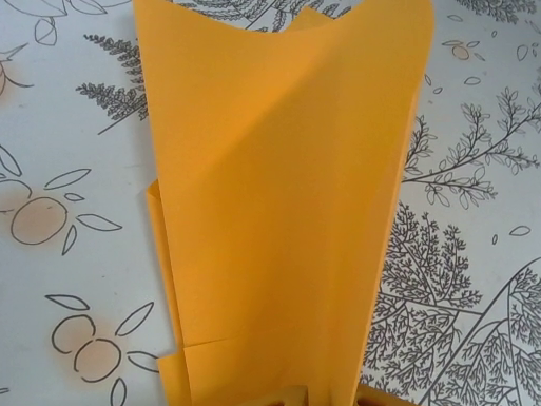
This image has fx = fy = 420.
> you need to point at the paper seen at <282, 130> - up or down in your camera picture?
Up
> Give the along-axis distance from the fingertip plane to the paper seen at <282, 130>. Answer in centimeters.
5.0 centimeters
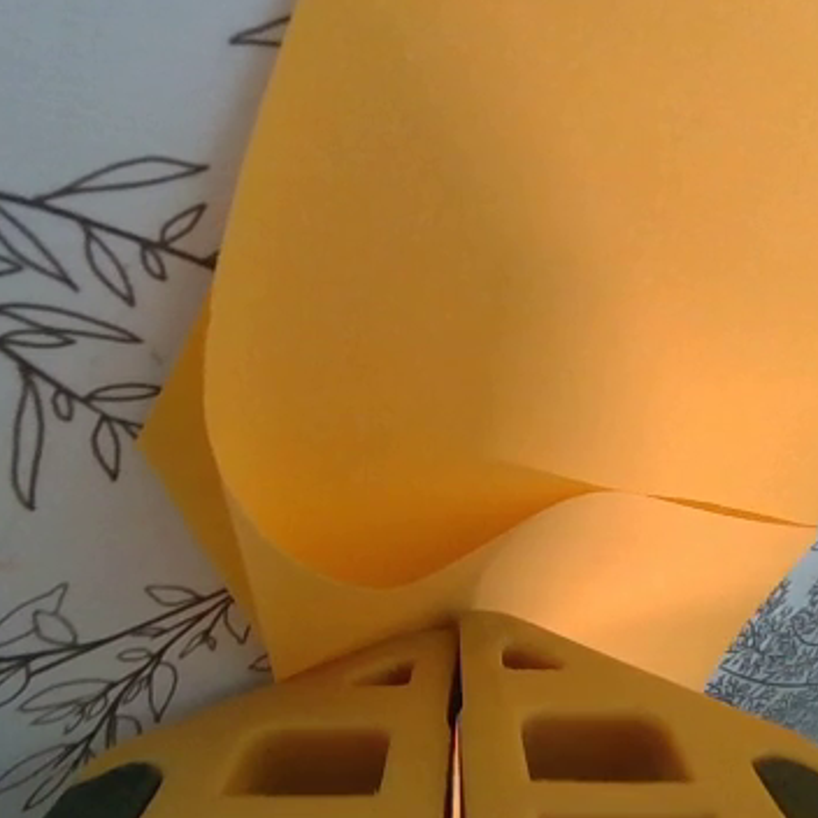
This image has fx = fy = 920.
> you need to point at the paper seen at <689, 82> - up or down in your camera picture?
Up
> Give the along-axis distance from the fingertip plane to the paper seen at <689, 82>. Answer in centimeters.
0.6 centimeters
